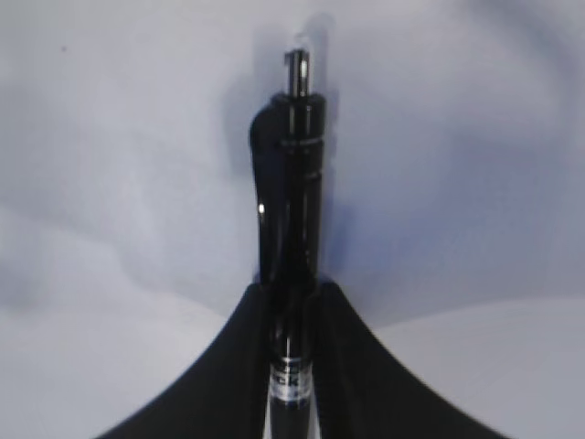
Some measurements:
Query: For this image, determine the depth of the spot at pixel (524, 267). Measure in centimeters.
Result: Approximately 10.5 cm.
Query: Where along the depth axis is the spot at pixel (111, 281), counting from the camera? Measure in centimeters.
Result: Its depth is about 11.9 cm.
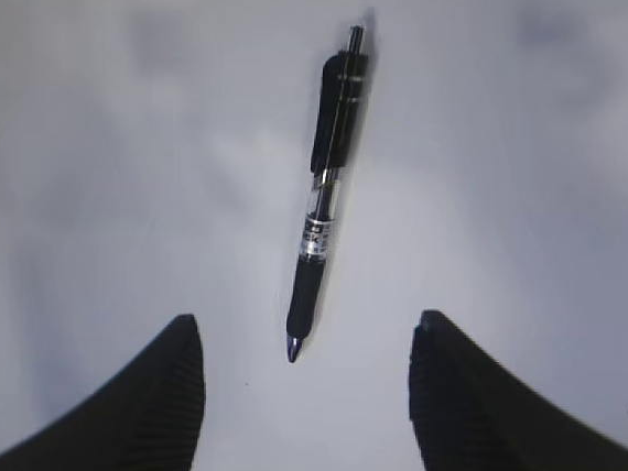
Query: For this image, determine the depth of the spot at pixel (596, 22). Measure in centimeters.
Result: Approximately 17.0 cm.
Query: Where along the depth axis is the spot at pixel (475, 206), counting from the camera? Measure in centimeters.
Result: Its depth is about 20.4 cm.
